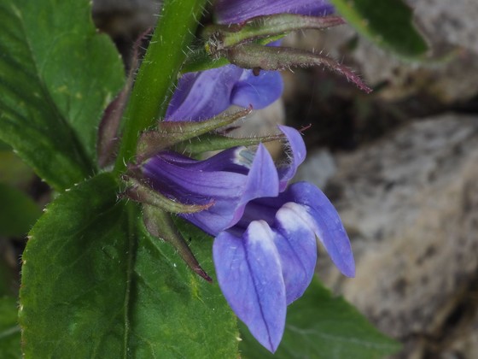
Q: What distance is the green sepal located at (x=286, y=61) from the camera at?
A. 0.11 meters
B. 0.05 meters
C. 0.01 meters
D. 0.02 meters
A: A. 0.11 meters
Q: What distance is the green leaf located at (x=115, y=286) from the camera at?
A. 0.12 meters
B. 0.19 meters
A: A. 0.12 meters
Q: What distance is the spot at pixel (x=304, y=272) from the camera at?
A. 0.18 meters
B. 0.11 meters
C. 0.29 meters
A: B. 0.11 meters
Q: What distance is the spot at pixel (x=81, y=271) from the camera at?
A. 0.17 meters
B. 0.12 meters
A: B. 0.12 meters
